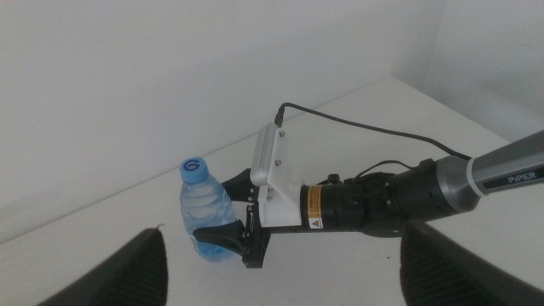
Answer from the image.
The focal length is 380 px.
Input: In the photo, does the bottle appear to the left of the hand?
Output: Yes.
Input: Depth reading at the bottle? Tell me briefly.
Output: Looks like 0.454 metres.
